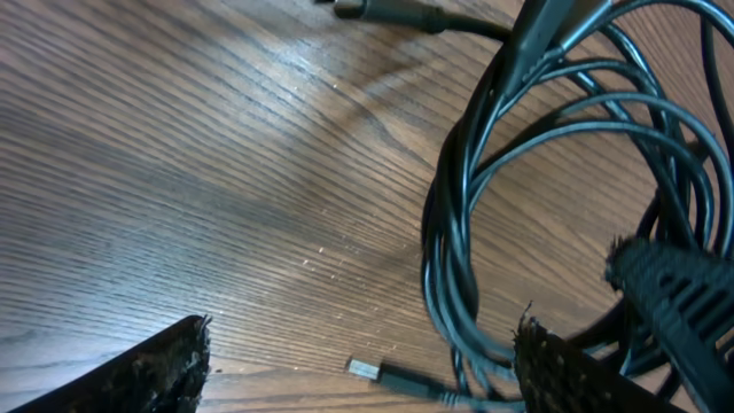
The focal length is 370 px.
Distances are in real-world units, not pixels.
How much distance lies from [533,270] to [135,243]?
0.878 ft

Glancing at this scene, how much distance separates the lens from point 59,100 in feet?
0.465

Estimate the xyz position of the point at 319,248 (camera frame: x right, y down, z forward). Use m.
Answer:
(-0.027, 0.023, 0.209)

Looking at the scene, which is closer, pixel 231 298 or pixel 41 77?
pixel 41 77

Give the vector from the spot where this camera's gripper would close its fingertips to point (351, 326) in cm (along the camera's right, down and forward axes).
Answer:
(-1.0, 4.2, 14.1)

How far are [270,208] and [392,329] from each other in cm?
12.3

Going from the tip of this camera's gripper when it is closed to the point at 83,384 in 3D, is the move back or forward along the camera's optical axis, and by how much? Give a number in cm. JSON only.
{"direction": "back", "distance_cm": 3.6}

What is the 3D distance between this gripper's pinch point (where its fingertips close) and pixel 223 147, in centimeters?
11.8

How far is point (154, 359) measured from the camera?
7.1cm

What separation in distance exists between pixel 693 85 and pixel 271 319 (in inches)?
14.37

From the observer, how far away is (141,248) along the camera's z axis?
17.1cm

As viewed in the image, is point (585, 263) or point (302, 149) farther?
point (585, 263)

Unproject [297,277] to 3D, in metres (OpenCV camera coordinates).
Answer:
(-0.040, 0.039, 0.209)

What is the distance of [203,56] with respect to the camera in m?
0.156

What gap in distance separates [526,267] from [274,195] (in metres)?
0.203

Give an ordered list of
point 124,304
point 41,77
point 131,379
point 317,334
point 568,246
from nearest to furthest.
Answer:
point 131,379 → point 41,77 → point 124,304 → point 317,334 → point 568,246

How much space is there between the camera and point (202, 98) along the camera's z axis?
161 millimetres

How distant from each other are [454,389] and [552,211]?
6.36 inches

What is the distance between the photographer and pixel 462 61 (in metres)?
0.206

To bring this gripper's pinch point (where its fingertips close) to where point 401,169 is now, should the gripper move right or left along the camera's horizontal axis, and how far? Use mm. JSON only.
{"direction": "right", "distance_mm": 20}

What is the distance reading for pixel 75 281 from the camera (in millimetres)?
165

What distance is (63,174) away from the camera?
0.150 metres

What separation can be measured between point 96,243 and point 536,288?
0.966 ft

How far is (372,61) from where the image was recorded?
0.186m

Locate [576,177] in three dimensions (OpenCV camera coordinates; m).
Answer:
(0.155, -0.022, 0.276)

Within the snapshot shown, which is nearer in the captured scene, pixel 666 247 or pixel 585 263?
pixel 666 247

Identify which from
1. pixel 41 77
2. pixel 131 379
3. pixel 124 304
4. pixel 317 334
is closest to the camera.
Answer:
pixel 131 379
